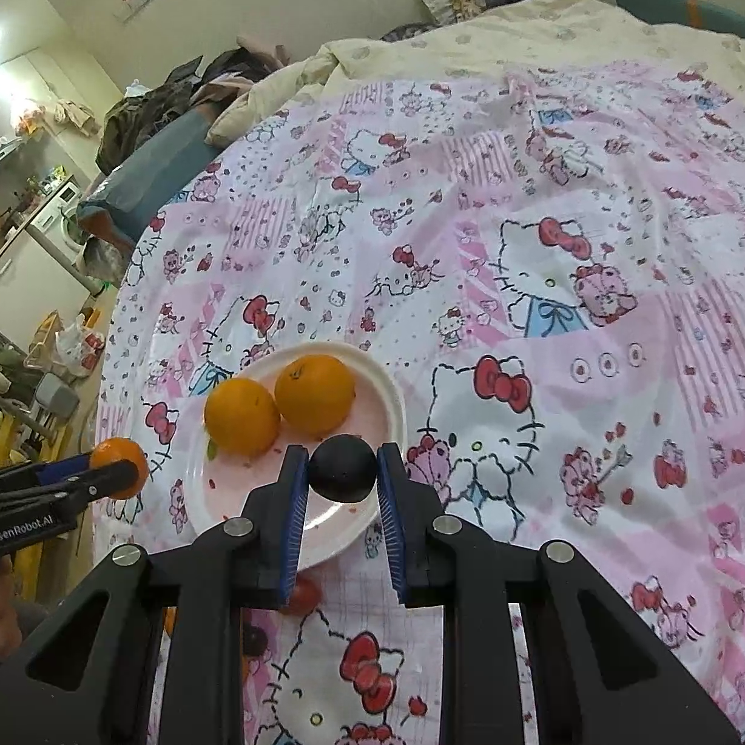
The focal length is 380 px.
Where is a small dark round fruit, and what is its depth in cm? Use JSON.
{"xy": [342, 471], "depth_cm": 11.4}
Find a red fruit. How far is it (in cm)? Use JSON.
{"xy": [304, 599], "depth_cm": 20.8}
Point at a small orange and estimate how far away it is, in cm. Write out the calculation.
Pixel: (315, 388)
Edges: (284, 419), (347, 368)
Size in the image = √((347 - 284)² + (419 - 368)²) = 81 px
Physical size ≈ 6.2 cm
Depth = focal length × physical size / size in the image = 380 × 6.2 / 81 = 29.1 cm
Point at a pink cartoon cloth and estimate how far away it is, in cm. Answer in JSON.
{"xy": [591, 273], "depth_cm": 24.8}
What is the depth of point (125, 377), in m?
0.461
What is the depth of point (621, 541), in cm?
15.6
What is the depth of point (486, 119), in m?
0.389
